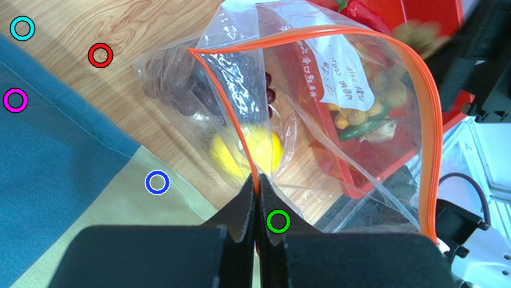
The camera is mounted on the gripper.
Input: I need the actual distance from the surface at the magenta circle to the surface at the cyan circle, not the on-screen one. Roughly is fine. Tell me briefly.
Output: I'd say 0.12 m.
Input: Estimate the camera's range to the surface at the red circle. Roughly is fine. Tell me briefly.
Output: Roughly 0.27 m.
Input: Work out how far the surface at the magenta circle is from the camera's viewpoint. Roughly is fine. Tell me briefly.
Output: 0.17 m or so.
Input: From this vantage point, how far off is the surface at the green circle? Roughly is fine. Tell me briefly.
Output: It's about 0.08 m away.
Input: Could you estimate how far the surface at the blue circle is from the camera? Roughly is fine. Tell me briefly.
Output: Somewhere near 0.23 m.
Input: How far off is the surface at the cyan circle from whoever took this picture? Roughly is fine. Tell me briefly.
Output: That's 0.24 m.
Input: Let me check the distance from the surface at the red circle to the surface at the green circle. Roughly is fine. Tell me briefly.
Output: Estimated: 0.28 m.
